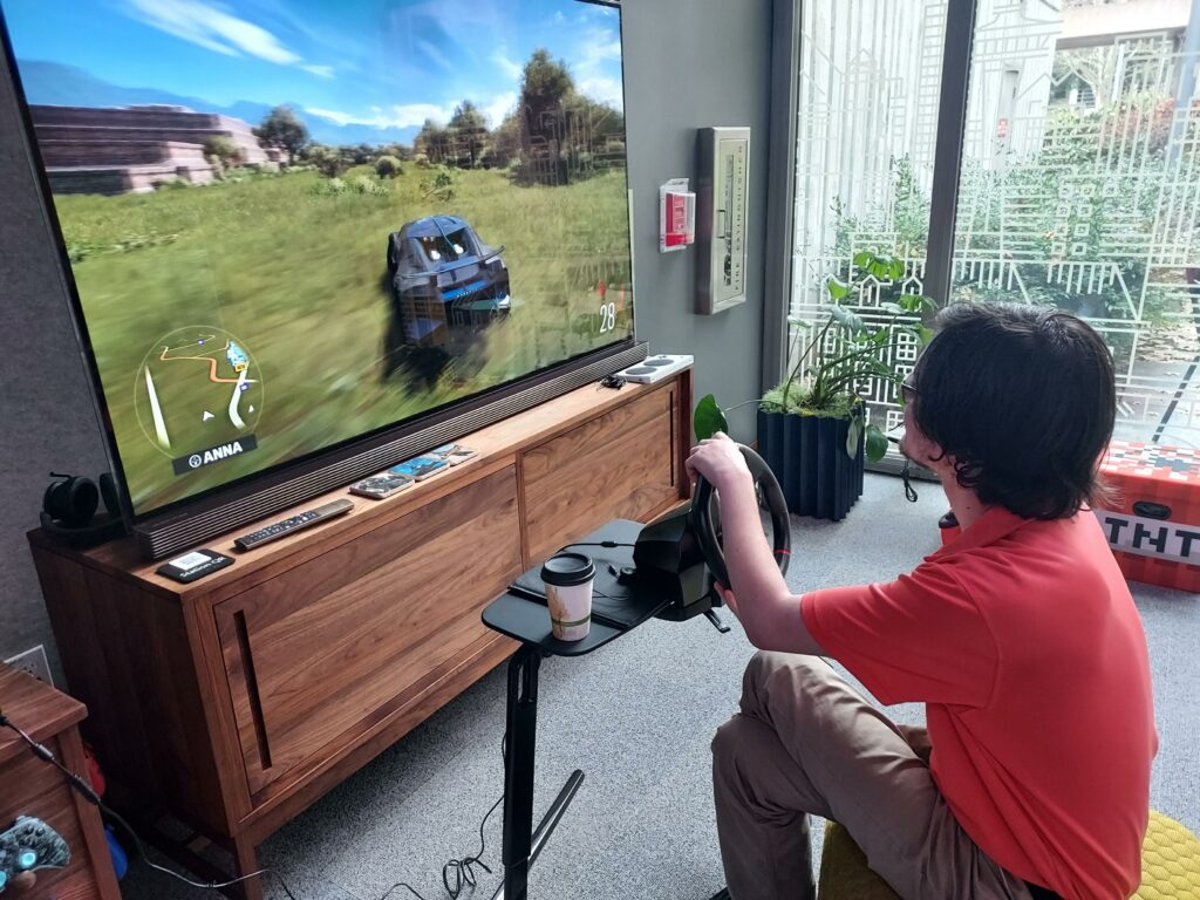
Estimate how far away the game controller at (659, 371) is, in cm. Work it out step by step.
Endpoints: (627, 382), (689, 354)
Actual size ≈ 22.5 cm
Size in the image = sqrt((689 - 627)^2 + (382 - 354)^2) = 68 px
Focal length ≈ 840 px
Depth = focal length * actual size / size in the image = 840 * 22.5 / 68 = 277.9 cm
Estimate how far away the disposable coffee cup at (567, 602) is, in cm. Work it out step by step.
Endpoints: (567, 551), (567, 642)
Actual size ≈ 12.5 cm
Size in the image = 642 - 551 = 91 px
Depth = focal length * actual size / size in the image = 840 * 12.5 / 91 = 115.4 cm
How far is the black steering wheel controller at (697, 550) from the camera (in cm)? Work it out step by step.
Endpoints: (656, 614), (783, 495)
Actual size ≈ 26.4 cm
Size in the image = sqrt((783 - 656)^2 + (614 - 495)^2) = 174 px
Depth = focal length * actual size / size in the image = 840 * 26.4 / 174 = 127.4 cm
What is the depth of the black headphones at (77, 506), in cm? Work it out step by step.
Endpoints: (40, 513), (121, 513)
Actual size ≈ 15.3 cm
Size in the image = 121 - 40 = 81 px
Depth = focal length * actual size / size in the image = 840 * 15.3 / 81 = 158.7 cm
